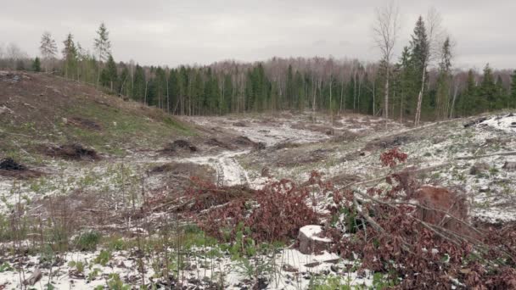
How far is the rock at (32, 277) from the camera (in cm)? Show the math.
Endpoints: (24, 285), (41, 270)
Real size ≈ 30.8 cm
Apparent size = √((41 − 24)² + (285 − 270)²) = 23 px
Focal length ≈ 330 px
Distance from the camera = focal length × real size ÷ apparent size = 330 × 30.8 ÷ 23 = 441.9 cm
